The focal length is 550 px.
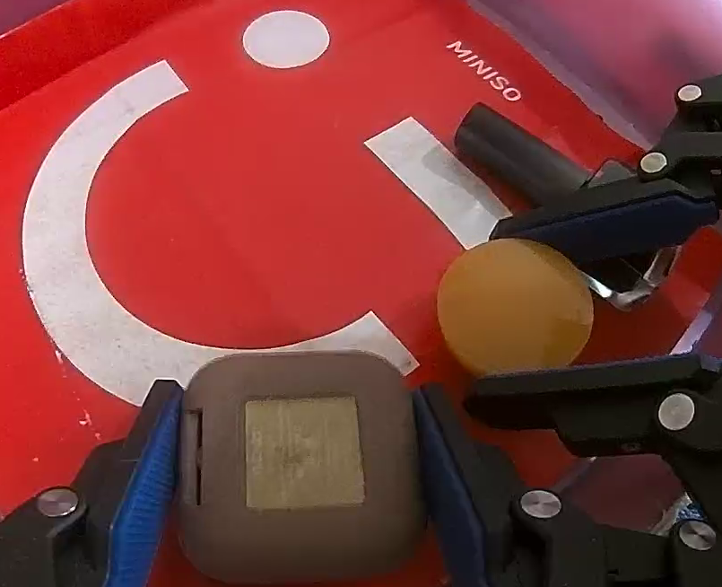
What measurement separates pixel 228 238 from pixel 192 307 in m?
0.023

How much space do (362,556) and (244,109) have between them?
0.140 m

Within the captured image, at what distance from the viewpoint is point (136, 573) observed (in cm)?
7.5

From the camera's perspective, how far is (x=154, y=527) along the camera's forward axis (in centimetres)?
8.7

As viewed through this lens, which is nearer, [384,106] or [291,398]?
[291,398]

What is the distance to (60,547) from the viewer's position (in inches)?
2.56

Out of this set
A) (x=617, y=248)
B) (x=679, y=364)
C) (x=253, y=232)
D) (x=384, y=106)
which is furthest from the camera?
(x=384, y=106)

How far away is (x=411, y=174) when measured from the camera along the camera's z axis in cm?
16.7

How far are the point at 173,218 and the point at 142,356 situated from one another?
0.042 meters

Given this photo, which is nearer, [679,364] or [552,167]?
[679,364]

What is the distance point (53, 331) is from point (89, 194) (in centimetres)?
4.5

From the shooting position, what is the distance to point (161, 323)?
0.444 feet

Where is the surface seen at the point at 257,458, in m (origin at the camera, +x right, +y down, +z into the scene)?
(-0.019, 0.031, 0.101)

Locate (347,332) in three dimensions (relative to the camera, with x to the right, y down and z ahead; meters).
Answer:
(-0.003, 0.010, 0.141)

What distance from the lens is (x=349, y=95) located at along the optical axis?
180 mm

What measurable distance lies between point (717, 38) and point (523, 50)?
8.1cm

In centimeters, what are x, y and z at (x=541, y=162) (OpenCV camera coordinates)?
(5.3, -3.7, 15.3)

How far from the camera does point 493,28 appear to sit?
0.204 meters

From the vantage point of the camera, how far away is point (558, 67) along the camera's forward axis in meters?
0.198

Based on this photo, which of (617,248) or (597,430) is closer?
(597,430)

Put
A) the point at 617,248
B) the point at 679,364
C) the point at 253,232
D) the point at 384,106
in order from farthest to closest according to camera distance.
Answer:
1. the point at 384,106
2. the point at 253,232
3. the point at 617,248
4. the point at 679,364

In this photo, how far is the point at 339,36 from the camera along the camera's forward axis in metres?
0.193

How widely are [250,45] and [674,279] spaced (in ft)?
0.553
